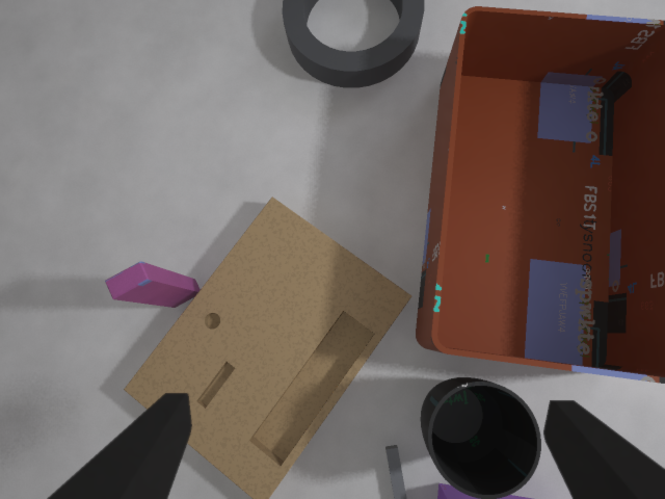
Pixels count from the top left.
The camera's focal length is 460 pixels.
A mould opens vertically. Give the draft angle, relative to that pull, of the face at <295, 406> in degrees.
90°
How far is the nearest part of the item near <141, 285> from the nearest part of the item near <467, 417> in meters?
0.170 metres
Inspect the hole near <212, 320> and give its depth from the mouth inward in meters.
0.006 metres
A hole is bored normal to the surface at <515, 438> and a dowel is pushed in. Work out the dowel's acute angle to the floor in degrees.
3°
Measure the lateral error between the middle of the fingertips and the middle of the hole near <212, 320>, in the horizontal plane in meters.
0.108 metres
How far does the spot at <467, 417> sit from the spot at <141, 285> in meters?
0.227 metres
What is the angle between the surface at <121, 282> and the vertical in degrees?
90°
